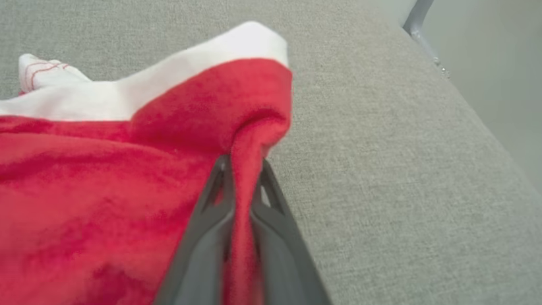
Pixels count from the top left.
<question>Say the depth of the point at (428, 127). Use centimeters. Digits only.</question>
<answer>23.0</answer>
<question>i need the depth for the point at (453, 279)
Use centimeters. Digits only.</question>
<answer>16.7</answer>
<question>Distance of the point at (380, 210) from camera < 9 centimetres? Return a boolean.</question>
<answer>False</answer>
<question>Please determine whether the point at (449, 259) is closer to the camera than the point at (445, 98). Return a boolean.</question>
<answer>True</answer>
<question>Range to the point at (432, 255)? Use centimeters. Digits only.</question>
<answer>17.2</answer>
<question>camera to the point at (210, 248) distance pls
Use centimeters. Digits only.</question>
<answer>7.0</answer>
